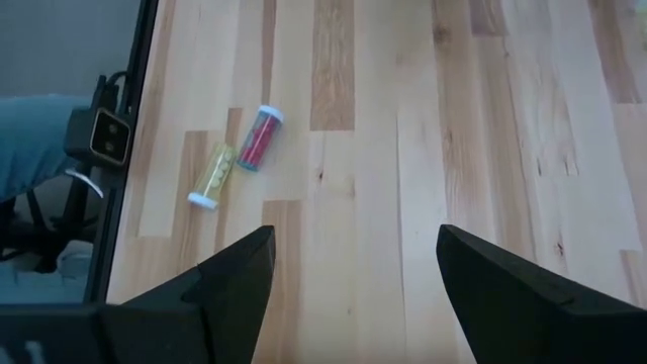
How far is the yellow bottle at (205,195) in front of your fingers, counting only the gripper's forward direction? 18.8 cm
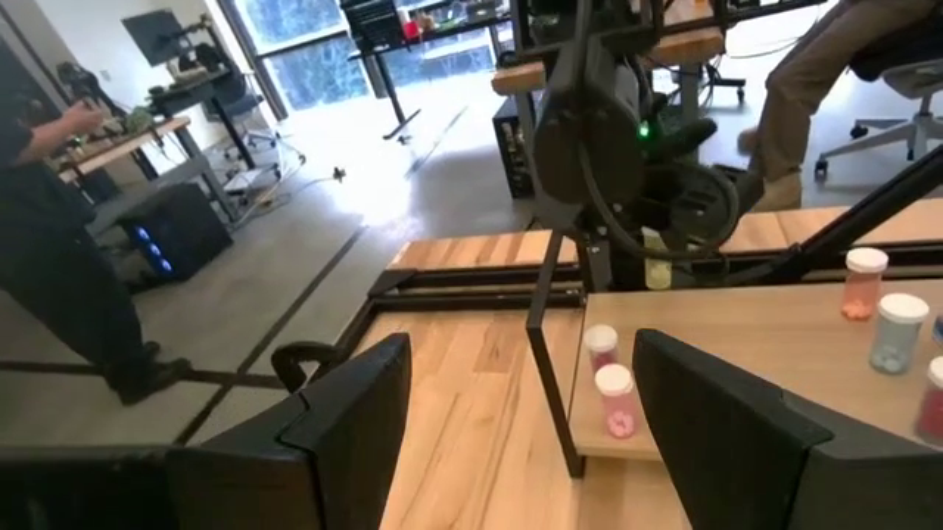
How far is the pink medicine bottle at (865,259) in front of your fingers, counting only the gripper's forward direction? 26.7 cm
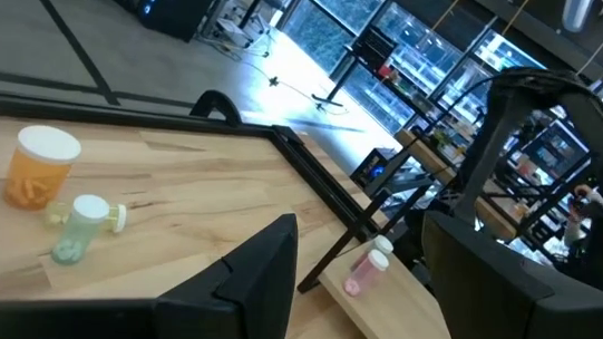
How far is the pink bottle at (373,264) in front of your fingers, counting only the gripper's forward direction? 26.5 cm
